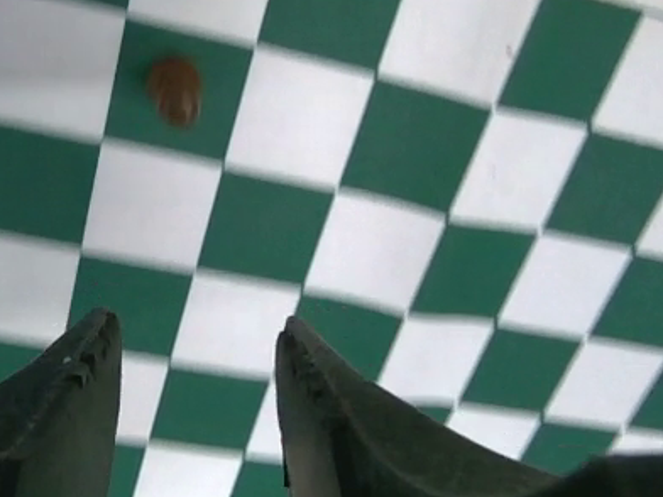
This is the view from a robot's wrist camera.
Query: From the camera, how far is the spot at column 225, row 283 (centimetres)? Number only.
Result: 23.8
Query: Could you tell me how far apart the spot at column 362, row 320 and the spot at column 132, row 279 really are (centimetres)? Number only.
Result: 8.0
Query: How much greater is the camera distance to the spot at column 479, row 365 than to the spot at column 132, row 279 (centimetres)? Number only.
Result: 5.0
